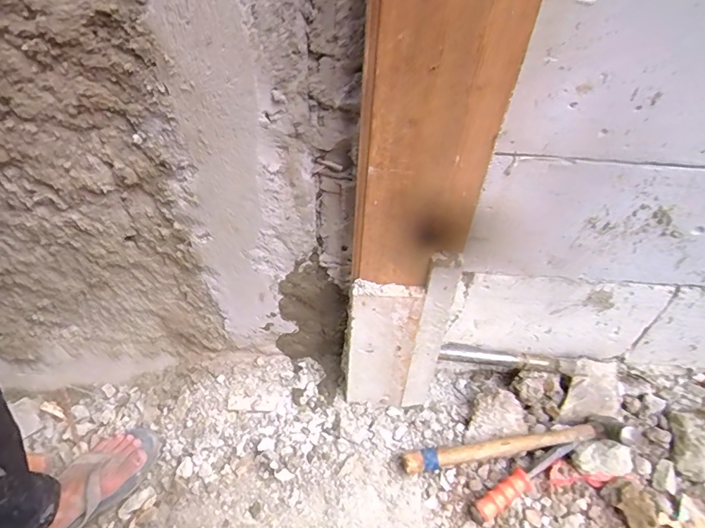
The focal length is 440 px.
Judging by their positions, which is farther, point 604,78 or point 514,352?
point 514,352

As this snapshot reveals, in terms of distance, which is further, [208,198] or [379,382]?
[379,382]

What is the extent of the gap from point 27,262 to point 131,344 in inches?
8.32

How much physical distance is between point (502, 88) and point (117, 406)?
2.672ft

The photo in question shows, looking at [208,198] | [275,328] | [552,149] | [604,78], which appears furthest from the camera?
[275,328]

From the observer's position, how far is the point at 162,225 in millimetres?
609

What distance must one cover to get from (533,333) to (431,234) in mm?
341

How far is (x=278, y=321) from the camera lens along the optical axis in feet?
2.419

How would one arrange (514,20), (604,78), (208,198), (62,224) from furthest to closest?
1. (62,224)
2. (208,198)
3. (604,78)
4. (514,20)

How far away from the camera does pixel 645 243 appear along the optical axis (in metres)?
0.584

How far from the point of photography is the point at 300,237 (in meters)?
0.618

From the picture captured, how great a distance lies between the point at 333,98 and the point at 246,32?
0.106 metres

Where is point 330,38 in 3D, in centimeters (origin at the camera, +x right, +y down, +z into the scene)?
(-2.2, -22.2, 43.4)

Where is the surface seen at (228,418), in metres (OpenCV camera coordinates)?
(-0.211, 0.263, 0.752)

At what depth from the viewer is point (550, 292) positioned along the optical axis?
66.6cm

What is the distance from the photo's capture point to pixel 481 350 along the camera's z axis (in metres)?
0.750

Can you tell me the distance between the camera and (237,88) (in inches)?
18.26

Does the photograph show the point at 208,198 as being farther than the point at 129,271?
No

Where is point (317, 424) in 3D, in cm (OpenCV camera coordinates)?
(-5.8, 26.5, 72.7)

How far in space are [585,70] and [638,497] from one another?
1.892 feet

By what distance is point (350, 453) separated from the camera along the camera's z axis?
2.253 ft

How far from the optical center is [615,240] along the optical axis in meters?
0.582

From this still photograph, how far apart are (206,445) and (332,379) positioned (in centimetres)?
23.2
